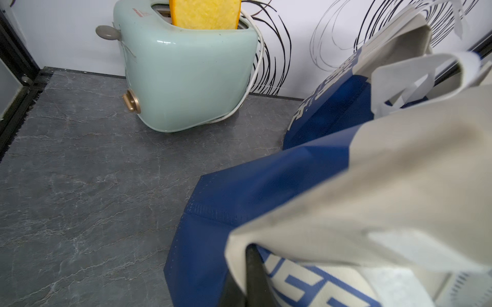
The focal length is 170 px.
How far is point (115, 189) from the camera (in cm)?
25.8
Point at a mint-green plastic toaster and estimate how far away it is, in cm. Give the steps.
Pixel: (188, 68)
Edge pixels: (155, 129), (179, 27)
Size in the image = √((179 − 155)² + (129 − 27)²) = 105 px
Actual size ≈ 15.4 cm
Depth = focal length × actual size ÷ size in the image = 170 × 15.4 ÷ 105 = 24.9 cm
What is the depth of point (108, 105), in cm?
32.9
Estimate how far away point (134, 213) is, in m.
0.249
